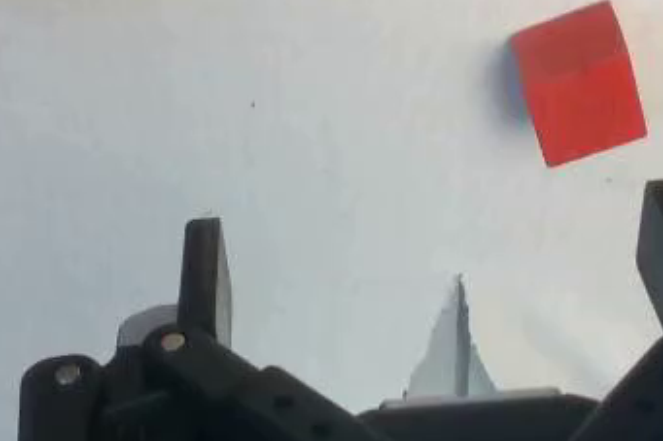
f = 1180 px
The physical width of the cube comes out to 4.9 cm.
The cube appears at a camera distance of 54.2 cm.
